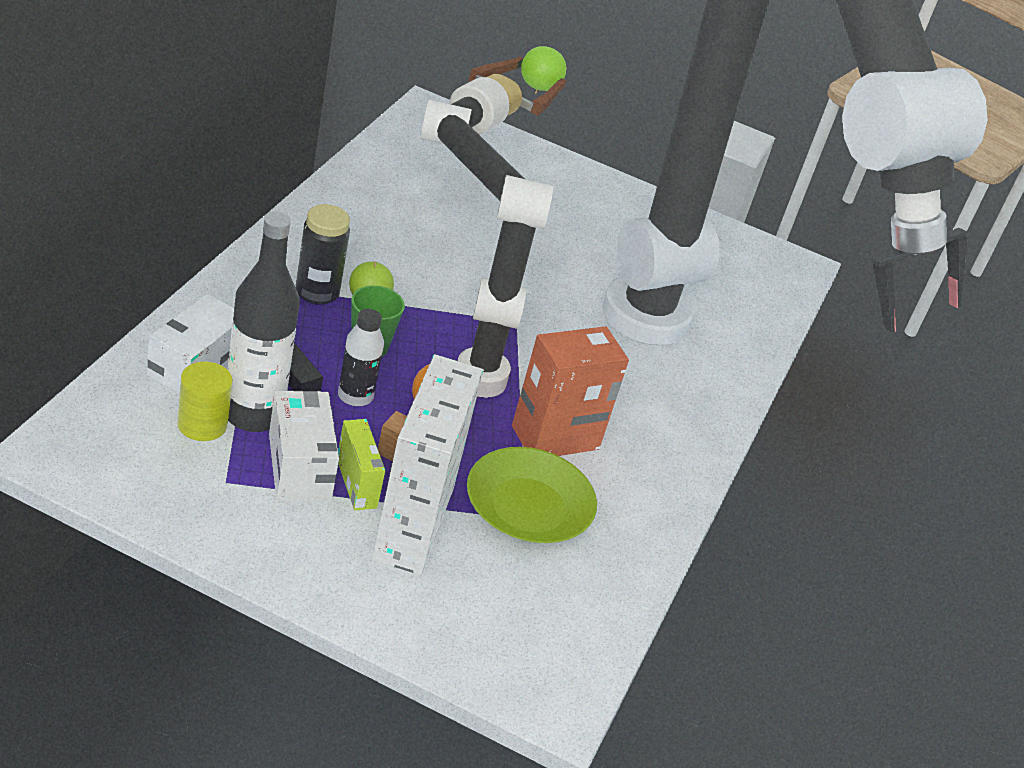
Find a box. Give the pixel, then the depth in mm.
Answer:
(570, 390), 1891 mm

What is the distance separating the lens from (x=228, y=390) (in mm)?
1833

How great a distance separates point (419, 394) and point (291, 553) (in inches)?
9.68

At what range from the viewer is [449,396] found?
1710 mm

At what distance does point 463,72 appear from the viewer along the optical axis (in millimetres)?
4031

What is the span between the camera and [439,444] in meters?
1.65

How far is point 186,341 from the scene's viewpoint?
1.89 metres

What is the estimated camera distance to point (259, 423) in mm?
1885

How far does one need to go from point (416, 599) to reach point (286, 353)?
340 millimetres

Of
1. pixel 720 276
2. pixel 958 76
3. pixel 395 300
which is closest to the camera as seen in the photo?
pixel 958 76

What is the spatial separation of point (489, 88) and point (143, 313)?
0.70m

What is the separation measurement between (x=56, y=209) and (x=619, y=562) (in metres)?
0.89

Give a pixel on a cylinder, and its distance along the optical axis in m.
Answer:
(204,401), 1.820 m

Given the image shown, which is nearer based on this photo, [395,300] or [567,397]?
[567,397]

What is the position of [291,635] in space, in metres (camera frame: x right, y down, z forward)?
(-0.248, 0.282, 1.697)

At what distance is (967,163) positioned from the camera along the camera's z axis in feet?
10.67

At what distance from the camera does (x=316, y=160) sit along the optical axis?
3.58 metres

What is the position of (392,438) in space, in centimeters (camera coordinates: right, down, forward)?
(-14.9, 6.8, 188.2)

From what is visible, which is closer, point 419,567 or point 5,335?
point 419,567
